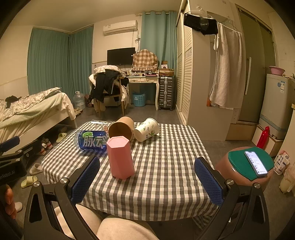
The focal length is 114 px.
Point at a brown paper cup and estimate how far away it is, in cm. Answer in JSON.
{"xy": [122, 129], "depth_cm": 44.0}
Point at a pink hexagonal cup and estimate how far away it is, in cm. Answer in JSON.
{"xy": [120, 157], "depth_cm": 23.8}
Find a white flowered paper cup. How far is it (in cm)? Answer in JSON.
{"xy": [146, 129], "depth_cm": 40.5}
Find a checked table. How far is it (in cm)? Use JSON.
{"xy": [166, 175], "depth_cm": 27.1}
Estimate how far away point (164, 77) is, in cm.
214.3
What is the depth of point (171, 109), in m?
2.398
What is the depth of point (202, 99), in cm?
112.1
